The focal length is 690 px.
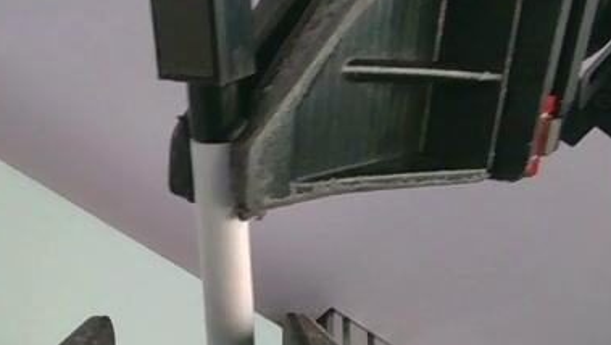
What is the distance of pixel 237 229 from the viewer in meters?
0.122

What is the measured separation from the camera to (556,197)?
57.6 centimetres

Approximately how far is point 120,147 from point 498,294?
1.152 ft

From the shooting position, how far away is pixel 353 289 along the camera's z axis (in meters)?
0.628

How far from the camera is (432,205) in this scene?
58.3 centimetres

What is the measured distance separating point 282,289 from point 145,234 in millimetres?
135

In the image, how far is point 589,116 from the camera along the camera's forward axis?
0.230m

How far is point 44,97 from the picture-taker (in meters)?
0.524

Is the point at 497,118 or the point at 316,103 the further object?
the point at 497,118

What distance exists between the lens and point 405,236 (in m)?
0.598

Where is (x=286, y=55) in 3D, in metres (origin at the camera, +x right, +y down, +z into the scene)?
(-0.004, -0.021, 0.127)

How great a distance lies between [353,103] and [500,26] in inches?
1.75

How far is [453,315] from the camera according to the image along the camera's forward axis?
0.641 metres

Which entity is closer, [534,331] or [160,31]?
[160,31]

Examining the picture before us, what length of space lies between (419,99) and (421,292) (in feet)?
1.588

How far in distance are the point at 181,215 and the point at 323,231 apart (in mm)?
121

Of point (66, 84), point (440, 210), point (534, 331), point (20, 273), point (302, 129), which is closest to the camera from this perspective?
point (302, 129)

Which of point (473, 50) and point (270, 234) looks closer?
point (473, 50)

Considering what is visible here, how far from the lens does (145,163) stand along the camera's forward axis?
553mm

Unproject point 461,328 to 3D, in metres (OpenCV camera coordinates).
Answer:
(0.140, 0.143, 0.649)

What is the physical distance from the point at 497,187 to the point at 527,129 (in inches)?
16.31

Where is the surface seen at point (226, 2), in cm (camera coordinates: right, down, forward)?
(-1.2, -2.5, 10.6)

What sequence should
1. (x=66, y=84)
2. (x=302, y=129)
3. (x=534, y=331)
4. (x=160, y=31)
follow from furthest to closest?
(x=534, y=331) > (x=66, y=84) > (x=302, y=129) > (x=160, y=31)
